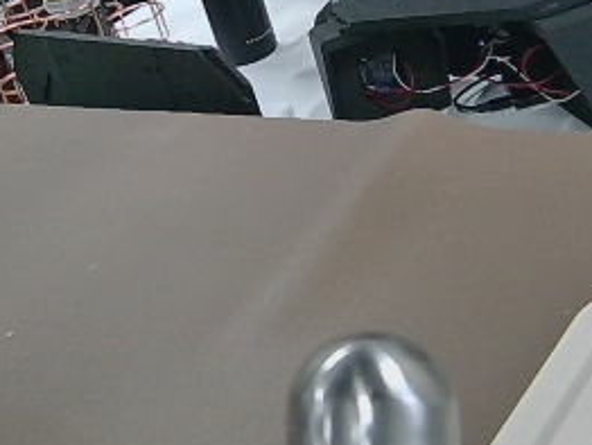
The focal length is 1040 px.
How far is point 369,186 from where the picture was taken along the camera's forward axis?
676 mm

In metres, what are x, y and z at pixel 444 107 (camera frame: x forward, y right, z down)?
(0.964, 0.137, -0.107)

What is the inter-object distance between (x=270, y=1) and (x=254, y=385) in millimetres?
960

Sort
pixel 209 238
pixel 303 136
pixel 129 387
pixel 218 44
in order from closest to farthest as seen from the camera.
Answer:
pixel 129 387, pixel 209 238, pixel 303 136, pixel 218 44

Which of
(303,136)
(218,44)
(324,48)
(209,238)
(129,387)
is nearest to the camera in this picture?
(129,387)

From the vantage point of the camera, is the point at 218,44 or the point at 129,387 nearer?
the point at 129,387

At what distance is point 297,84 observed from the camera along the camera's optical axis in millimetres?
1134

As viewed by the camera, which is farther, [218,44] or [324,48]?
[218,44]

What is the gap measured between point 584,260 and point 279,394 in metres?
0.170

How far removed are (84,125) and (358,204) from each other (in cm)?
35.7

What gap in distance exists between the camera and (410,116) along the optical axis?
74.3 centimetres

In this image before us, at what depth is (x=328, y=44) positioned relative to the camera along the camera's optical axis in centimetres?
89.7

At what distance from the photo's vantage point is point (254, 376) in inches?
21.29

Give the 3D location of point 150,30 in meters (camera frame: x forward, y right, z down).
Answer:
(1.361, -0.192, -0.253)

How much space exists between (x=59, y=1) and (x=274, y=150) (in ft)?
1.921

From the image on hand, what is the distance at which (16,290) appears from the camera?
70.2cm

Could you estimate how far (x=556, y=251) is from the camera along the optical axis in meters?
0.552

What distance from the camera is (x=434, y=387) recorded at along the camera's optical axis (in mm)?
122

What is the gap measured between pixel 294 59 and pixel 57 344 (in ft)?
2.101

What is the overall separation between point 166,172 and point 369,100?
0.828 ft

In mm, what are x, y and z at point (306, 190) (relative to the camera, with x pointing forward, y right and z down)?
(696, 7, -21)

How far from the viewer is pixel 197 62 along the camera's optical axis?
884mm
